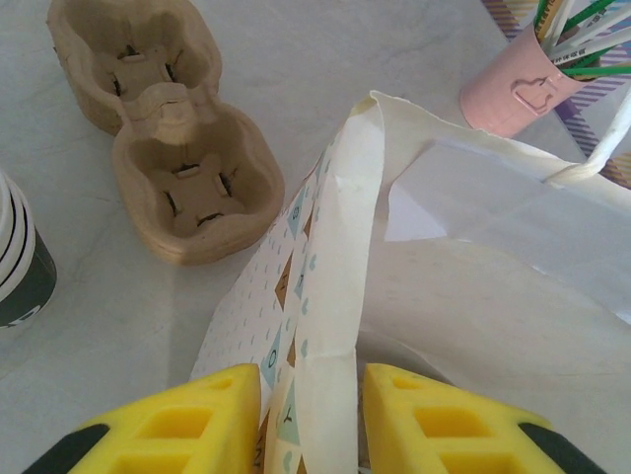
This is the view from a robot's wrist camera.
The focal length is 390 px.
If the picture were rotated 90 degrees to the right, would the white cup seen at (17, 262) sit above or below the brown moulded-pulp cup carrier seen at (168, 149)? Above
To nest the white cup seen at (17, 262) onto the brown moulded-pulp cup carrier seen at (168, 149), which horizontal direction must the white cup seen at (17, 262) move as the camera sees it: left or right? Right
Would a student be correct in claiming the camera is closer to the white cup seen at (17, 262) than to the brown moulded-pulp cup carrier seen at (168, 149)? Yes
